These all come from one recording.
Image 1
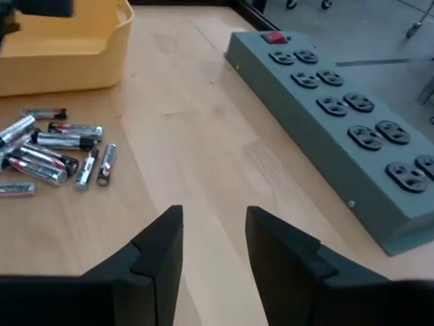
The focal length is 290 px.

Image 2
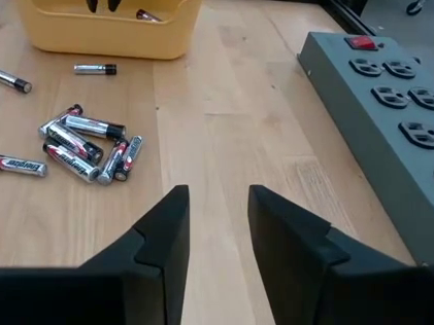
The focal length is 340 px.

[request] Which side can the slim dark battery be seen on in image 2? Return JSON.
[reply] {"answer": "left"}
